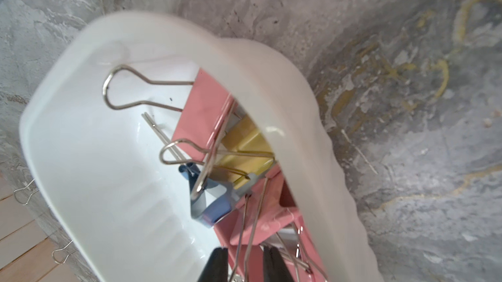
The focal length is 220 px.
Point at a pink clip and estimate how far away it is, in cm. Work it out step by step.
Pixel: (211, 100)
Edges: (185, 103), (224, 119)
Size in the image = sqrt((224 - 185)^2 + (119 - 103)^2) = 42 px
Real size: about 2.0 cm
Distance from the camera = focal length * real size / size in the image = 220 * 2.0 / 42 = 10.5 cm
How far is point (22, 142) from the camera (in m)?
0.11
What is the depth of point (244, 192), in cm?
13.1
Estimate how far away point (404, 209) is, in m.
0.10
